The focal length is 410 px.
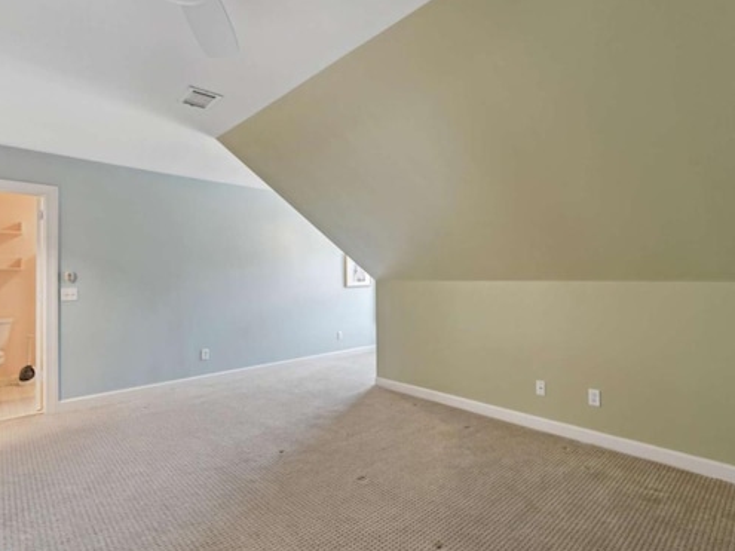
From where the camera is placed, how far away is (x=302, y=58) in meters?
2.32

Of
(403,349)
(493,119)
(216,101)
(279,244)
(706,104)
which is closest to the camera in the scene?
(706,104)

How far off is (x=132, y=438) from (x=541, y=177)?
351cm

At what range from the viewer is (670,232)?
7.58 feet

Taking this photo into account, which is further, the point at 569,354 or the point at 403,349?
the point at 403,349

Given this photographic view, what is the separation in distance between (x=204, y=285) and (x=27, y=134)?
6.91 ft

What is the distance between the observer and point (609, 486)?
2327mm

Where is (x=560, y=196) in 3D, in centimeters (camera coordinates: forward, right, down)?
(249, 120, -49)

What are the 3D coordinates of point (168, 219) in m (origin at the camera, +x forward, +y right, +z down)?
(4.68, -2.18, -0.63)

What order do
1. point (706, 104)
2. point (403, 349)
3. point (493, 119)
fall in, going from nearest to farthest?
1. point (706, 104)
2. point (493, 119)
3. point (403, 349)

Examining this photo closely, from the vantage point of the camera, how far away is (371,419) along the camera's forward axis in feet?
11.8

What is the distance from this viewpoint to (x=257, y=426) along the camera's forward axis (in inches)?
137

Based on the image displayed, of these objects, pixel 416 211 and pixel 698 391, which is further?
pixel 416 211

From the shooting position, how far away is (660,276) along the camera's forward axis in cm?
260

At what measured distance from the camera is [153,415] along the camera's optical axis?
12.7 ft

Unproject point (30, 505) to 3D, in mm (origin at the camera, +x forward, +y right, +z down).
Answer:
(2362, -1810, 1239)

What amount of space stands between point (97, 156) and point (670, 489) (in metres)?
5.25

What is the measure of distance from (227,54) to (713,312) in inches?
119

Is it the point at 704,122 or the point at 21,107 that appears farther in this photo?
the point at 21,107

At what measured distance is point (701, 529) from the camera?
1909mm

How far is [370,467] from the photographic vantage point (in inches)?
106

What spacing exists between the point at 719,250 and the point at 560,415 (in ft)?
5.25

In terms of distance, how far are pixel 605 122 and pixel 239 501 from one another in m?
2.77
